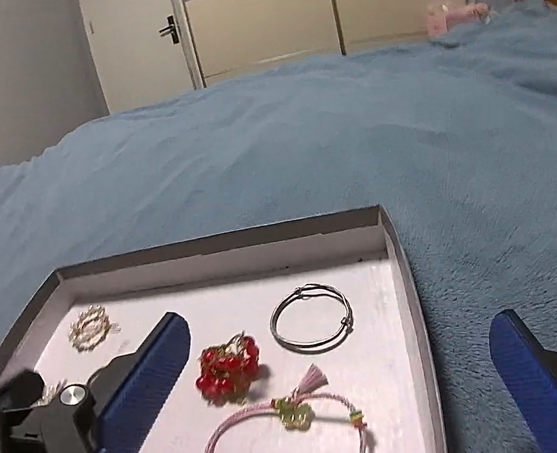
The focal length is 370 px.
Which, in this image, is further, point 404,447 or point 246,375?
point 246,375

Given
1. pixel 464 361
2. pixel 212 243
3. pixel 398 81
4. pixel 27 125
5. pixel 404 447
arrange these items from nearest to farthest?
pixel 404 447 → pixel 464 361 → pixel 212 243 → pixel 398 81 → pixel 27 125

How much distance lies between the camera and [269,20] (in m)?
2.013

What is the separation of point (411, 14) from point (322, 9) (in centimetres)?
55.3

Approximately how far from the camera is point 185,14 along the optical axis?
2.011m

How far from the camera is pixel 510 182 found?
0.266m

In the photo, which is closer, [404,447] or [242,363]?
[404,447]

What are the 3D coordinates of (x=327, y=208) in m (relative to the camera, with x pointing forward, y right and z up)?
(0.319, 0.042, 0.016)

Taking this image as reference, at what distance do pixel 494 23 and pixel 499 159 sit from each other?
0.957 meters

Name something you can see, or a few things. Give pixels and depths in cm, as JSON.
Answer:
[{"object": "shallow white tray", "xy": [411, 304], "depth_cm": 16.4}, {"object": "pearl wreath clip", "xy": [90, 329], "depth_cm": 26.6}]

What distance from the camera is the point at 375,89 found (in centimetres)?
67.8

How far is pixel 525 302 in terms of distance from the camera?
0.168 m

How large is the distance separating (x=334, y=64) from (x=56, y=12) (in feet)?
8.375

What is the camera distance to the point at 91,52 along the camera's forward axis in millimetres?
2718

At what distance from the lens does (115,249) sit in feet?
1.196

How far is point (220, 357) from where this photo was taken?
19.0cm

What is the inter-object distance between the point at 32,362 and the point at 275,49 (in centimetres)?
221.7

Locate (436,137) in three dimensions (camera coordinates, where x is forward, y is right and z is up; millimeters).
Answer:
(370, 170, 96)
